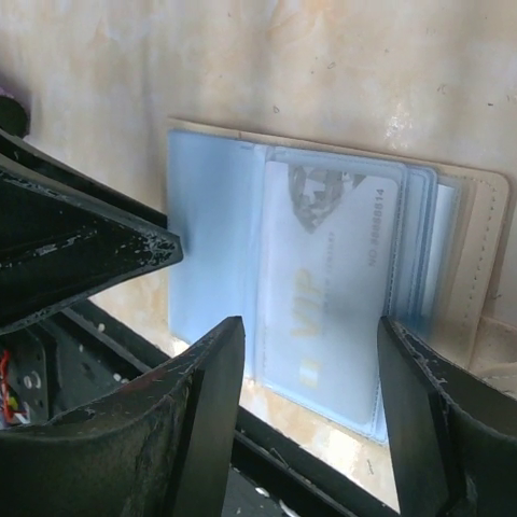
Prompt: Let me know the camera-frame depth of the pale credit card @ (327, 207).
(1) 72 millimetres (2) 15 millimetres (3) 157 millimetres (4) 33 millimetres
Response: 3

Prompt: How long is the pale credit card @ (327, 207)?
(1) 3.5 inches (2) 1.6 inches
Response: 1

